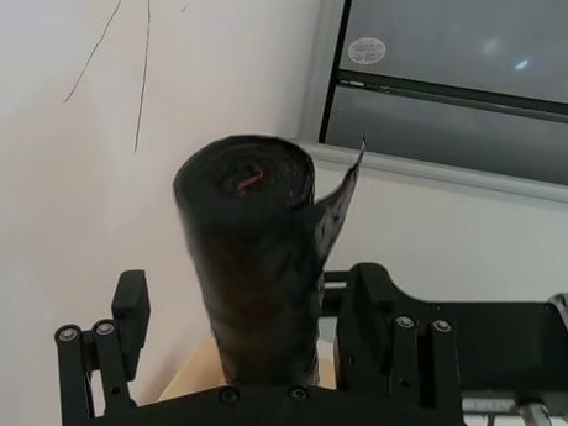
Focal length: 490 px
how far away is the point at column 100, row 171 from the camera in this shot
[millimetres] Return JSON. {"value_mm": 262}
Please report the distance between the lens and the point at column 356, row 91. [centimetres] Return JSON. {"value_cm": 132.5}
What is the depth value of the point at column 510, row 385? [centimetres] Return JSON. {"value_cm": 18.6}
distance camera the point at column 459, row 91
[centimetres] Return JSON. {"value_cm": 128.5}
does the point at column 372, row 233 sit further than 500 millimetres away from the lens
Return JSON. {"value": true}
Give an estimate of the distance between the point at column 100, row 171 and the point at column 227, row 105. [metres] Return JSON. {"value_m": 0.254}
